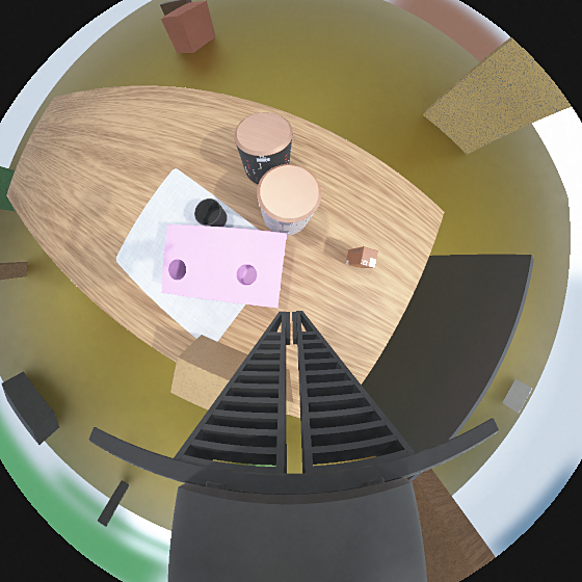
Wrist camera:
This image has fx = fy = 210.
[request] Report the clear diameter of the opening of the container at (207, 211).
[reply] ~3.8 centimetres.
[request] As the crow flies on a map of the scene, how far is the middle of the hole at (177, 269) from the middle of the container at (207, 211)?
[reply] ~9.3 centimetres.
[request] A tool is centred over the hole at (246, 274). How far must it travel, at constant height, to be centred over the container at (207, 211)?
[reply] ~11.0 centimetres.
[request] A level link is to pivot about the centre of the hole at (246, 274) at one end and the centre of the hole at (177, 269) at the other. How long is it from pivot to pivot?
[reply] ~10.3 centimetres.
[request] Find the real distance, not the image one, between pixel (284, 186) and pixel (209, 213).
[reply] ~15.7 centimetres.
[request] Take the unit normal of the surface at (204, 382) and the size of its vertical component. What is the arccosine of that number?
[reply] ~0°.
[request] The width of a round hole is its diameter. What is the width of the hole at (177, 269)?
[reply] ~3.0 centimetres.
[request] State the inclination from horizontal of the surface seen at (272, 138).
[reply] ~0°.
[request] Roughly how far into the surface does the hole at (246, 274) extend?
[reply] ~2.3 centimetres.
